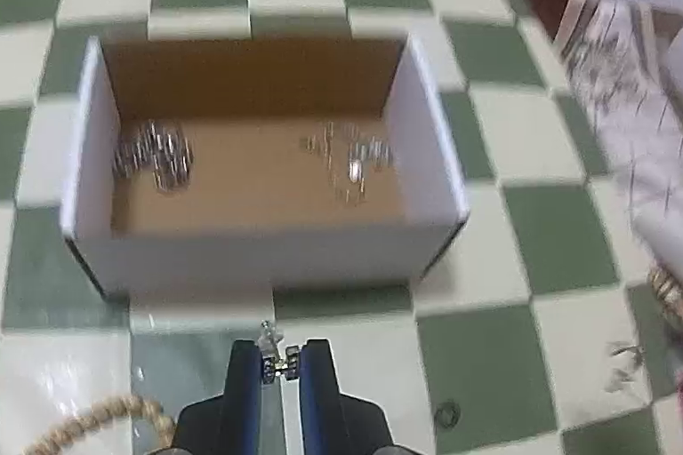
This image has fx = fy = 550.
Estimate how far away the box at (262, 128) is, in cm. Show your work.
Real size ~ 13.6 cm
Opposite edges: (261, 38), (265, 288)
Size in pixels = sqrt((265 - 261)**2 + (288 - 38)**2) = 250 px
Distance = focal length * real size / size in pixels = 550 * 13.6 / 250 = 29.9 cm
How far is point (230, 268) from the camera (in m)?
0.262
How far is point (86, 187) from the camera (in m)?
0.247
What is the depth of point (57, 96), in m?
0.345
